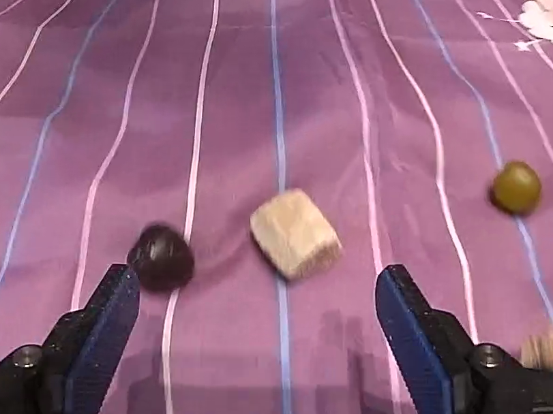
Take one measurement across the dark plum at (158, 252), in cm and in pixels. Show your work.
Actual span ~ 2.8 cm
Edges: (144, 228), (178, 287)
Apparent span = sqrt((178 - 144)**2 + (287 - 228)**2) = 68 px
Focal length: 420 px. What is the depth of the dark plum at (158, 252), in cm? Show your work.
Distance from the camera = focal length * actual span / apparent span = 420 * 2.8 / 68 = 17.3 cm
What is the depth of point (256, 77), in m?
0.24
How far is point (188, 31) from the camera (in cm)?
27.5
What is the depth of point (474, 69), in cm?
25.8
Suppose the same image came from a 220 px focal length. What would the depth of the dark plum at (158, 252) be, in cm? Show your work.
Distance from the camera = focal length * actual span / apparent span = 220 * 2.8 / 68 = 9.1 cm
